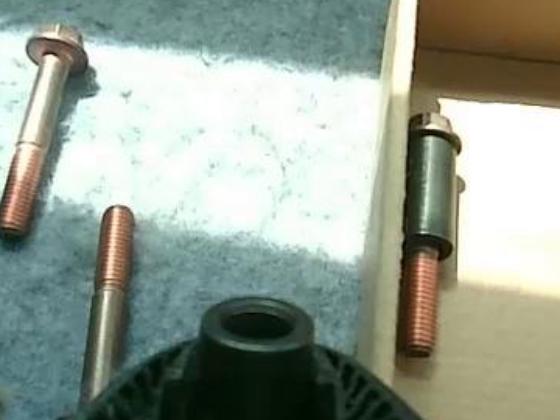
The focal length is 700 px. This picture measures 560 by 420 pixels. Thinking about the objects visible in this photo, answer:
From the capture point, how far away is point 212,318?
11.4 centimetres

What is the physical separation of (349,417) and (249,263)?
106mm

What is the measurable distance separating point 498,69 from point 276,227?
99mm

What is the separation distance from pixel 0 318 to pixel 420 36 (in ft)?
0.531

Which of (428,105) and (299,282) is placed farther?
(428,105)

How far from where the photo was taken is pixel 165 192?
0.717 ft

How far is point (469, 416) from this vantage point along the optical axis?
183 millimetres

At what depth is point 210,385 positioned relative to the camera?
109mm

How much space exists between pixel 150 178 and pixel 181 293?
0.042 meters

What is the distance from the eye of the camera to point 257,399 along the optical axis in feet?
0.353

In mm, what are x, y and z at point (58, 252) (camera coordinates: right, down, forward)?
(-65, 13, 207)

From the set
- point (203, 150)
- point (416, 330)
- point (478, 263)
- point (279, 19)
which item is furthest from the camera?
point (279, 19)

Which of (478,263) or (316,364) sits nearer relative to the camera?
(316,364)

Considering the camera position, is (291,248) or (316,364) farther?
(291,248)

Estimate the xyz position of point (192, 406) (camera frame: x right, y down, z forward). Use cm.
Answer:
(-1.4, 3.2, 11.3)

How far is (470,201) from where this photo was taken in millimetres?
216

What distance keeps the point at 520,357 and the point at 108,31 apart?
175 millimetres

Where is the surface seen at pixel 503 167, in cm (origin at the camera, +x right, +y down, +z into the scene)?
(7.1, -1.4, 22.3)

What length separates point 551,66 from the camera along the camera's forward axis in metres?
0.244

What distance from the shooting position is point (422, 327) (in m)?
0.184

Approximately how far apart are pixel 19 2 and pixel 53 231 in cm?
9.9

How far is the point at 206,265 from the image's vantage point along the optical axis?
8.09 inches

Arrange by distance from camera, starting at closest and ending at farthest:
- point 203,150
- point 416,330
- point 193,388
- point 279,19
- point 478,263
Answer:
point 193,388, point 416,330, point 478,263, point 203,150, point 279,19
